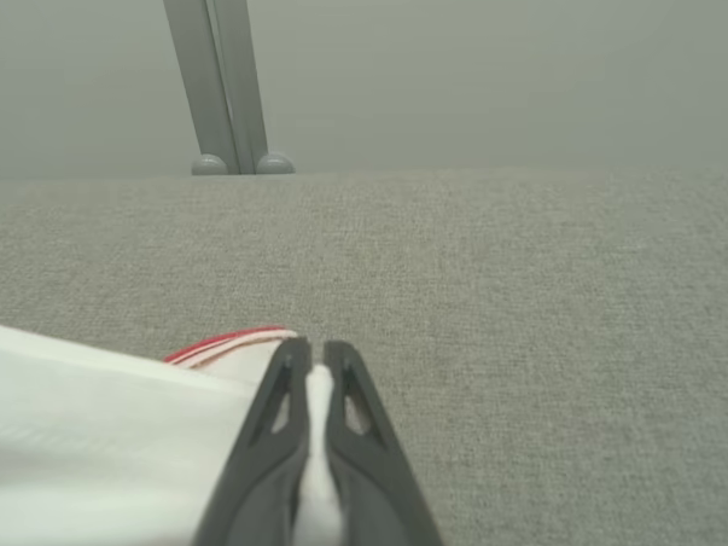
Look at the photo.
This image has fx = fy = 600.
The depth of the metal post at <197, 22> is 56 cm.
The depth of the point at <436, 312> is 23 cm.
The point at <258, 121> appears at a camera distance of 62 cm.
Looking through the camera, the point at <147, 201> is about 33 cm away.
